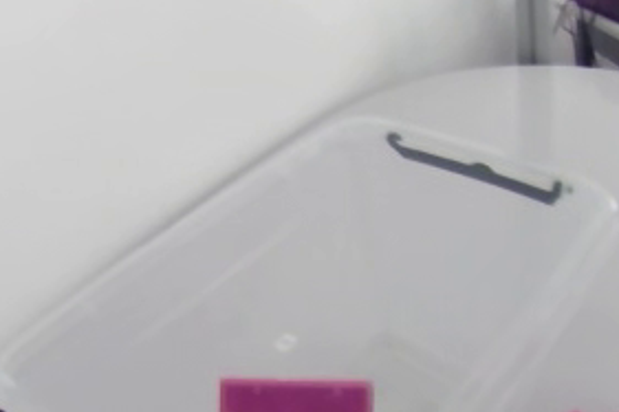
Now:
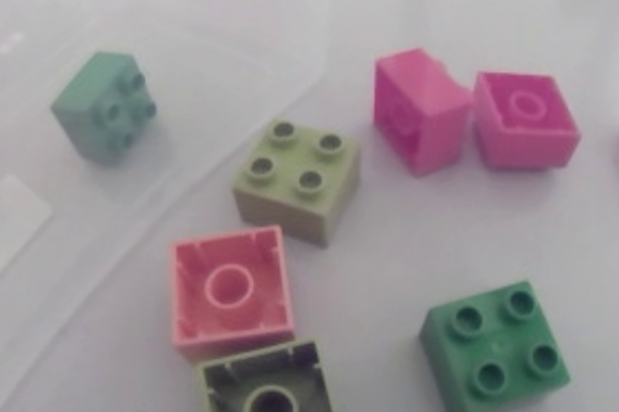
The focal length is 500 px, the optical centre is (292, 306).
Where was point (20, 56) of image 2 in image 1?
[301, 358]
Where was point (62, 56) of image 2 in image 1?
[340, 369]
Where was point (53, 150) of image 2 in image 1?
out of view
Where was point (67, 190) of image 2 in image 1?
out of view
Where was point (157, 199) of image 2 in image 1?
out of view
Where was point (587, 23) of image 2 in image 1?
out of view
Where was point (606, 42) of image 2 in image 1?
out of view
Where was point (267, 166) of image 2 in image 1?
out of view
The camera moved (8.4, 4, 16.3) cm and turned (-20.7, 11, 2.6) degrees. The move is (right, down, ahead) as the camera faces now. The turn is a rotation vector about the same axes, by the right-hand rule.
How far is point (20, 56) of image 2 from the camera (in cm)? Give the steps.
Same point in image 1: (301, 358)
Lens distortion: too large to triangulate
Depth ≈ 22.9 cm
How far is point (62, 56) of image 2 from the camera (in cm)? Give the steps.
Same point in image 1: (340, 369)
Lens distortion: too large to triangulate
Depth ≈ 22.1 cm
